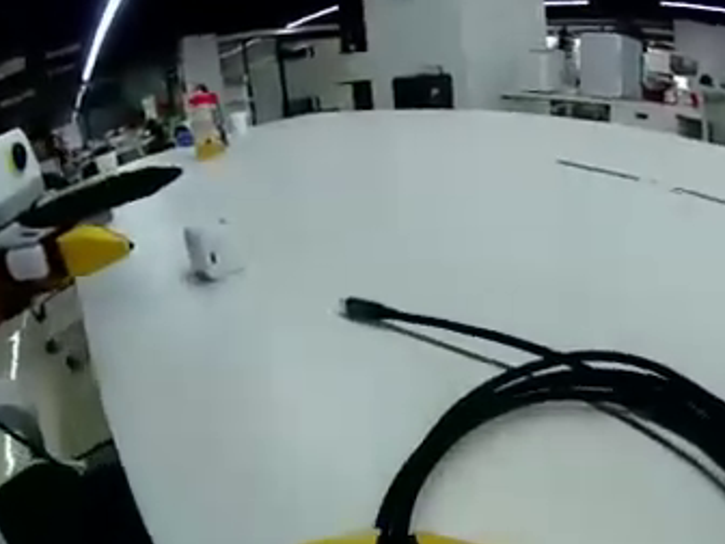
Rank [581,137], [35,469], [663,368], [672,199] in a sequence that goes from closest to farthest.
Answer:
1. [663,368]
2. [35,469]
3. [672,199]
4. [581,137]

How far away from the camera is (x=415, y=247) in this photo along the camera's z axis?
1.122 ft

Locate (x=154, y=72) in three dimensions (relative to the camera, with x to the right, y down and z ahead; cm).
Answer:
(-315.7, -311.5, 593.2)

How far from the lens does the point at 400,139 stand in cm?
89.5

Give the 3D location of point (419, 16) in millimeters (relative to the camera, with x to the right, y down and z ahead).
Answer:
(390, -1967, 3059)

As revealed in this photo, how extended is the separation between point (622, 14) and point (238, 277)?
7225 millimetres

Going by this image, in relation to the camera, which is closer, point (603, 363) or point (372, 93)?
point (603, 363)

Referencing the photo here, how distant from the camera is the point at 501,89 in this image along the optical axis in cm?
314.6

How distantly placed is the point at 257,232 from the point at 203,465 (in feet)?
0.978

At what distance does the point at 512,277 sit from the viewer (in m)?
0.276

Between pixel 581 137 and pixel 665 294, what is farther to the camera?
pixel 581 137

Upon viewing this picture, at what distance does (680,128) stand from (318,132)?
196.6cm

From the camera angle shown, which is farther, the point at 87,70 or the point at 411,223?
the point at 87,70

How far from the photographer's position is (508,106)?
3044 millimetres

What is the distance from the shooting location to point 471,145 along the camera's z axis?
0.749 meters

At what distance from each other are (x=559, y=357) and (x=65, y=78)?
24.116 ft

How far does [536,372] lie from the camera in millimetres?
170

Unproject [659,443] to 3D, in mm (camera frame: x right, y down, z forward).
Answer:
(112, 62, 136)

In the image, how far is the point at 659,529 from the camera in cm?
10.4

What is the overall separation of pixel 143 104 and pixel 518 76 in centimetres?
536.3

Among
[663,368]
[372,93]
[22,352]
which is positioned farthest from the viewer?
[372,93]

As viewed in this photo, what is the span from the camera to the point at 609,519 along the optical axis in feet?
0.372

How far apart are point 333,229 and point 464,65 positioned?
3006 mm
